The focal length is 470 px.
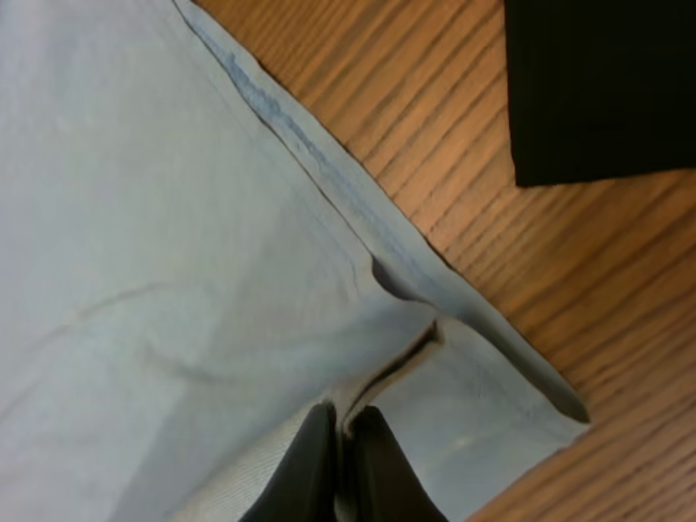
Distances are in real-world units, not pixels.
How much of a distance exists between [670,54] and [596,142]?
3.6cm

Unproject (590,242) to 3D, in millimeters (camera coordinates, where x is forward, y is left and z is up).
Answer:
(173, -90, 7)

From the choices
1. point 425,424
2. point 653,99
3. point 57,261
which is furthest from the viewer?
point 57,261

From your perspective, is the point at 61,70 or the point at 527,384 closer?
the point at 527,384

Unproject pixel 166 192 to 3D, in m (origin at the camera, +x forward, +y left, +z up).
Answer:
(0.229, 0.089, 0.034)

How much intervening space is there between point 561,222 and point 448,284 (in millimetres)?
48

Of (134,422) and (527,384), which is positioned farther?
(134,422)

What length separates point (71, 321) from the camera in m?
0.256

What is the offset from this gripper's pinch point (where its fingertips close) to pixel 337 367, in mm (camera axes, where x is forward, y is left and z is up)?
(114, 4, -13)

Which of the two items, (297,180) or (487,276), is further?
(297,180)

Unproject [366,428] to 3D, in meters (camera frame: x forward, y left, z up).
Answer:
(0.084, -0.003, -0.030)

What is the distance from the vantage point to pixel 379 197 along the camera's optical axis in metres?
0.197

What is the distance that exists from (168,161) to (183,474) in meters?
0.160

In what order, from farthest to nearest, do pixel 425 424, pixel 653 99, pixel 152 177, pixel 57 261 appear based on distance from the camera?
pixel 57 261 > pixel 152 177 > pixel 425 424 > pixel 653 99

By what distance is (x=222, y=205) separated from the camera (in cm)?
22.0

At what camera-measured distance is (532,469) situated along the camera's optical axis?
0.616ft

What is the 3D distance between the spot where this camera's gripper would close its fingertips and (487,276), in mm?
111

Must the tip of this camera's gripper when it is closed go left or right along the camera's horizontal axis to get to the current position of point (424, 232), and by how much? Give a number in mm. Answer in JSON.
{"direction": "right", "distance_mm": 32}

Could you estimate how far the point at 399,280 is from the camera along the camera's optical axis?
197 millimetres

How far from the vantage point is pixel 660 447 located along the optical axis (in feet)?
0.566

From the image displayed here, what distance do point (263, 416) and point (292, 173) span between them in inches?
4.53

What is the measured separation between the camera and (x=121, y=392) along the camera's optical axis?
25.0 cm

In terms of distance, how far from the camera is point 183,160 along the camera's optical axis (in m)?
0.224

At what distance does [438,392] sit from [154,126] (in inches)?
7.13

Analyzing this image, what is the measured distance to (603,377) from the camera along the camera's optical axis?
0.579 ft

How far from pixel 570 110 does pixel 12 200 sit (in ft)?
0.940

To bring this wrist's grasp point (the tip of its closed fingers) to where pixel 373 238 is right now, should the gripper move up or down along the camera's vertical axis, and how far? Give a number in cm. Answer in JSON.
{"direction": "up", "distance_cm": 4.4}
